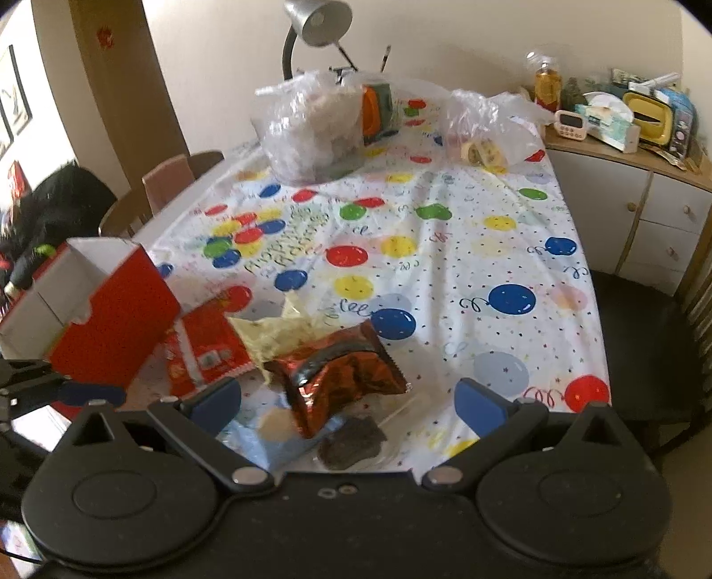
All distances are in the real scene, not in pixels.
Prompt: dist the spot at pixel (x=391, y=290) to the spot at pixel (x=620, y=268)?
Response: 71.1cm

Prompt: distance from camera to the desk lamp @ (x=317, y=18)?
Response: 49.1cm

Prompt: Tell me the distance from the camera to the copper foil packet @ (x=342, y=374).
Response: 22.0cm

Prompt: What's the z-distance of the cluttered sideboard @ (x=622, y=187) from the camera?
Response: 49.3cm

Prompt: How far from the camera would you say the spot at pixel (x=269, y=119) is?
Response: 48.4cm

Prompt: Would you say the spot at pixel (x=449, y=59) or the spot at pixel (x=275, y=280) is farther from the camera?
Response: The spot at pixel (x=449, y=59)

Prompt: i need the depth for the spot at pixel (x=380, y=203)
Response: 44.9cm

Prompt: So is the spot at pixel (x=620, y=268) further from the camera than 50cm, would you say?
Response: Yes

